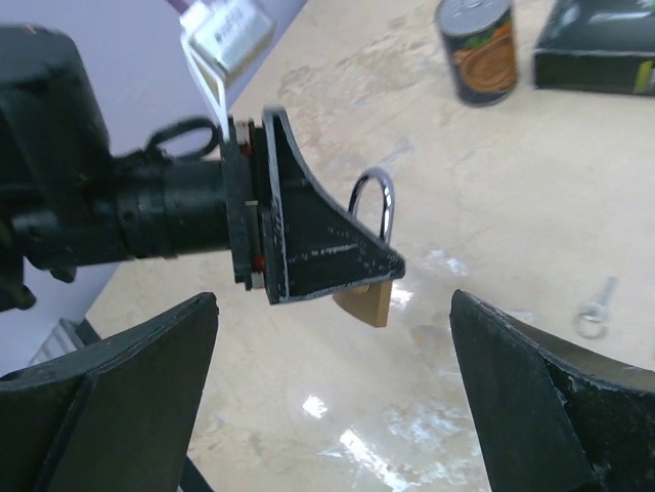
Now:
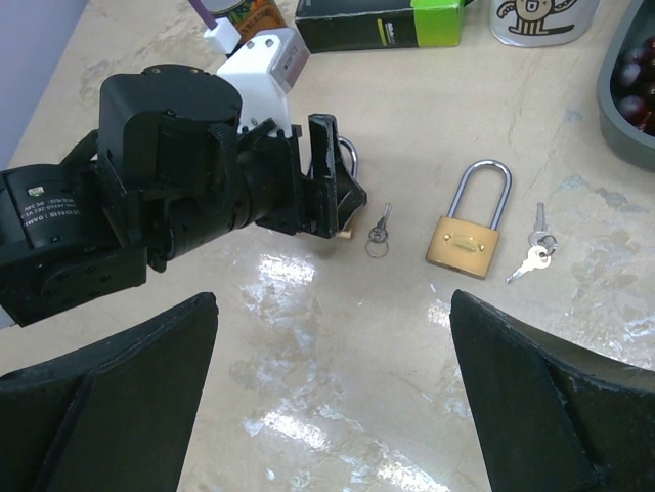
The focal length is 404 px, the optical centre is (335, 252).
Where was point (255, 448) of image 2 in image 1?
out of view
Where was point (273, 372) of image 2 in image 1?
[432, 430]
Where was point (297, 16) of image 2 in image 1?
[537, 48]
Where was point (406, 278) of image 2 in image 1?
hidden
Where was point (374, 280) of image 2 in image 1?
hidden
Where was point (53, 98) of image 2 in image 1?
[252, 95]
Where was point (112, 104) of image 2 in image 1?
moved
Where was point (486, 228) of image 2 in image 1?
out of view
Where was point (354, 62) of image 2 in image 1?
[590, 105]
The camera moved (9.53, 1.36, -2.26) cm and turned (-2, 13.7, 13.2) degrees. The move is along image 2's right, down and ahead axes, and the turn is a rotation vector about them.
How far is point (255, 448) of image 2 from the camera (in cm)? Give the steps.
Same point in image 1: out of view, so can't triangulate
Estimated depth ≈ 39.4 cm
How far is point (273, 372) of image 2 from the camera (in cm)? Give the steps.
Same point in image 1: (432, 430)
Lens distortion: small
Corrected for the turn = (432, 430) rotated by (2, -13.7, -13.2) degrees = (368, 393)
Disparity in x = 368 - 273 = 95 px
Pixels from centre = 368 - 335 = 33 px
Depth = (focal length * move right - pixels from centre * move ahead) / disparity = (404 * 9.53 - 33 * (-2.26)) / 95 = (3850.12 - (-74.58)) / 95 = 3924.7 / 95 = 41.3 cm
